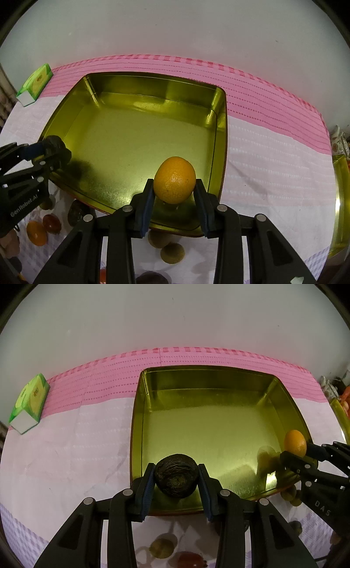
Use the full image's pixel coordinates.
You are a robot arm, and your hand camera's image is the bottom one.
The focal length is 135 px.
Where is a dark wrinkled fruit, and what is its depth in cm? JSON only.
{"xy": [176, 477], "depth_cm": 10.3}
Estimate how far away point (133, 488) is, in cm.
8.4
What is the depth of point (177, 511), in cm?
12.3
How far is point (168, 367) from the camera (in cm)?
17.0
